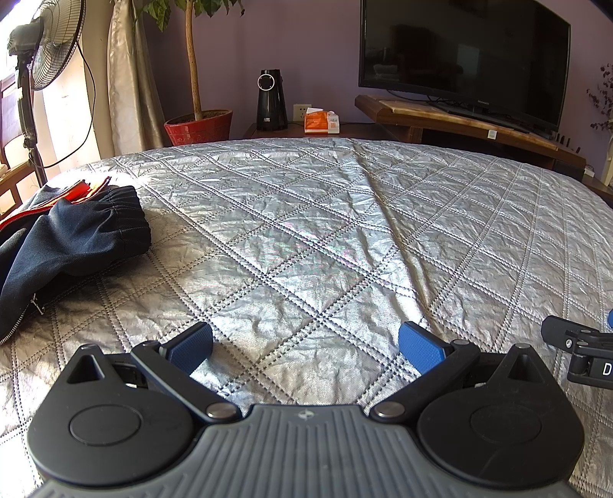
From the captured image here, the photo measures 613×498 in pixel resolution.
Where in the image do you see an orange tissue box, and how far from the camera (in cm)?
(321, 122), 97.2 cm

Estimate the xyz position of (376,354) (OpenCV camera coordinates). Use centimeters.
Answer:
(3.9, 5.1, 14.5)

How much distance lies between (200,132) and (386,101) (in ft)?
2.26

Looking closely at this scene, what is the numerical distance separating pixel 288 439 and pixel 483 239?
0.26 m

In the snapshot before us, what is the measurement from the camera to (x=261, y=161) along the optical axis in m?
0.37

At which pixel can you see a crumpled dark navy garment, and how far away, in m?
[73,234], 0.183 m

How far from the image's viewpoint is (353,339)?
0.503 ft

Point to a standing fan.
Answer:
[50, 46]

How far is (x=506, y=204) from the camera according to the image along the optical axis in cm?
29.4

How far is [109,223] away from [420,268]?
9.46 inches

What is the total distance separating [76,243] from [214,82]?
1236 millimetres

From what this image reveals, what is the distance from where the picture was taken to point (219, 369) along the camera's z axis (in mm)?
138

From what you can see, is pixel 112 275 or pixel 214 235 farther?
pixel 214 235

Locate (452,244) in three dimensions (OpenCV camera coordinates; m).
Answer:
(0.128, -0.014, 0.224)

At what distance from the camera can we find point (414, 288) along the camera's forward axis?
0.603ft

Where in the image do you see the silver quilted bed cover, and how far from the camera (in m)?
(307, 238), 0.232 m

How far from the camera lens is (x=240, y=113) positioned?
1.18 meters

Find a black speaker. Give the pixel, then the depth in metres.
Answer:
(271,100), 0.972 metres

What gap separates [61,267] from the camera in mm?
140

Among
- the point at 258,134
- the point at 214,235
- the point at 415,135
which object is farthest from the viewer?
the point at 258,134

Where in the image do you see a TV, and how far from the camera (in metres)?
[464, 58], 0.770 metres

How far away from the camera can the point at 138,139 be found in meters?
0.89

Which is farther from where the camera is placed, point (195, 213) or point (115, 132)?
point (115, 132)
